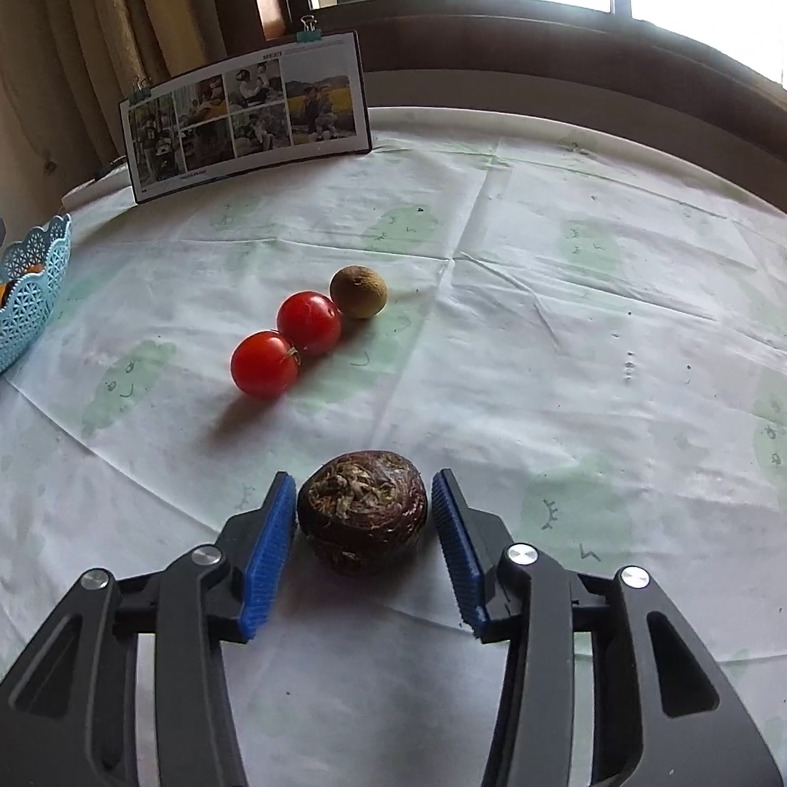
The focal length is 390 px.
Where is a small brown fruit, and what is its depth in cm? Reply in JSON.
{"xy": [358, 290], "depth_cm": 17.2}
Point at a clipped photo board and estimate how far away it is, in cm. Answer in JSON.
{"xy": [291, 101], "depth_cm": 32.6}
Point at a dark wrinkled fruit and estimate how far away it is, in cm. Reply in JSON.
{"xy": [362, 507], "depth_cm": 10.3}
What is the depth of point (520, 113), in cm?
53.6
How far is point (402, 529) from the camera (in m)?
0.10
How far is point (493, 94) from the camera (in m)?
0.53
